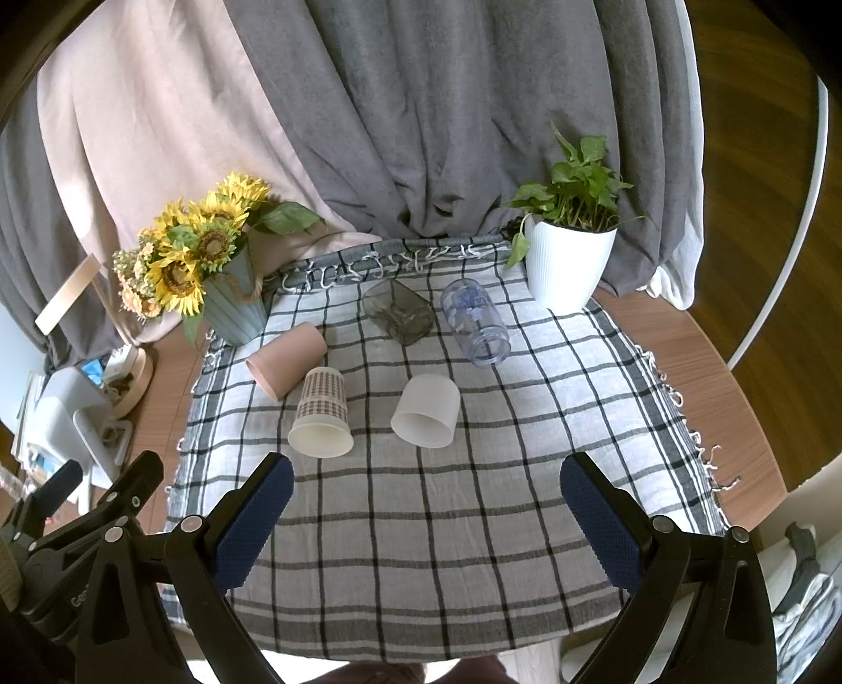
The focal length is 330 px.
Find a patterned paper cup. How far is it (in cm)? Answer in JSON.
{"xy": [320, 433], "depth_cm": 33.7}
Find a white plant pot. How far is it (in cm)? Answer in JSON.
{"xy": [565, 262], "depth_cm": 41.0}
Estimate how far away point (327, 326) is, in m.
0.526
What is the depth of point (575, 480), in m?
0.093
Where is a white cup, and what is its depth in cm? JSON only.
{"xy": [425, 416], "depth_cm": 32.5}
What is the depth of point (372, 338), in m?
0.493
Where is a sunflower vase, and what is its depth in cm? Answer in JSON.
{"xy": [235, 312], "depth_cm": 46.7}
